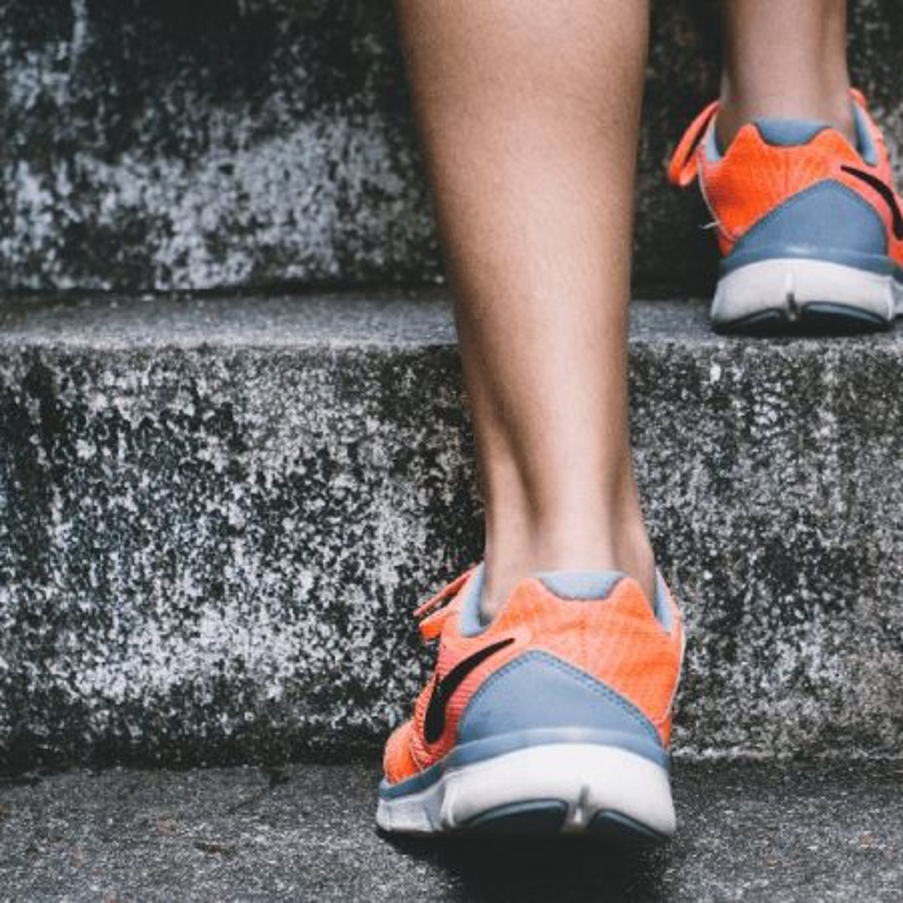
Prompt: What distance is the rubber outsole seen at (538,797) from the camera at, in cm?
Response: 71

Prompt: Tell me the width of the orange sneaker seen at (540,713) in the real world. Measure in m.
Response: 0.10

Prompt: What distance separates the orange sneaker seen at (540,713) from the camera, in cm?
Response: 72

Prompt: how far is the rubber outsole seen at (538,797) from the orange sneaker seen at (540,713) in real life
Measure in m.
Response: 0.03

